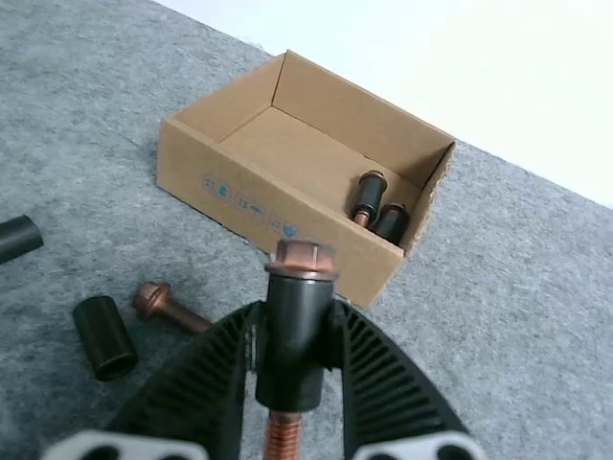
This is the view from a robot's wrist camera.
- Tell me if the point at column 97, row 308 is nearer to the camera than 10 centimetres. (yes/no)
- No
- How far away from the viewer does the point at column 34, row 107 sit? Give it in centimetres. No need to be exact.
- 29 centimetres
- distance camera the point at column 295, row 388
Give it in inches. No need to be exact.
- 5 inches
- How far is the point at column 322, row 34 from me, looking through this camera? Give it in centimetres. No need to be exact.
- 42 centimetres
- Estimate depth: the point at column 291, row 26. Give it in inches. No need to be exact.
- 17 inches
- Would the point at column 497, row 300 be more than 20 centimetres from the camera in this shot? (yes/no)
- Yes
